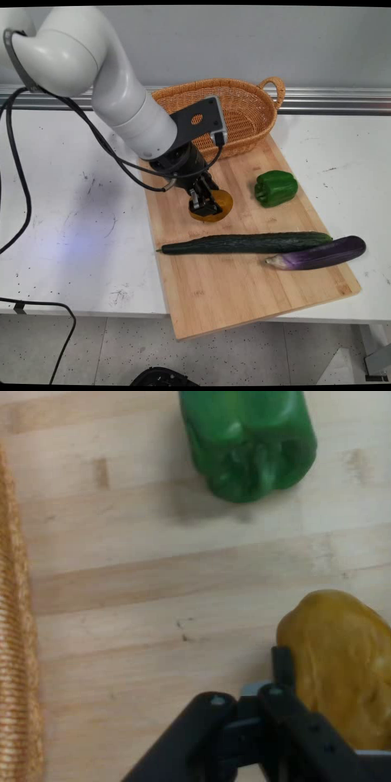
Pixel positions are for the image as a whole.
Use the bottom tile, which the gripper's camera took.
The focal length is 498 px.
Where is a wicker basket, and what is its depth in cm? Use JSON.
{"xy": [12, 658], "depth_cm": 21.0}
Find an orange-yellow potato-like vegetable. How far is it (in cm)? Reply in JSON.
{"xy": [351, 662], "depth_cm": 17.0}
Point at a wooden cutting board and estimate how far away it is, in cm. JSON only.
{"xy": [149, 592], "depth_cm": 28.5}
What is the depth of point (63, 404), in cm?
31.7
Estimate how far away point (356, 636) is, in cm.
17.7
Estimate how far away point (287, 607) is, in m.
0.276
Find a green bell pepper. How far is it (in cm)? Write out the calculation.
Location: (248, 435)
Opposite edges: (189, 444), (316, 444)
Span in the image = 316 - 189 = 127 px
Physical span ≈ 6.5 cm
Depth = focal length * physical span / span in the image = 498 * 6.5 / 127 = 25.5 cm
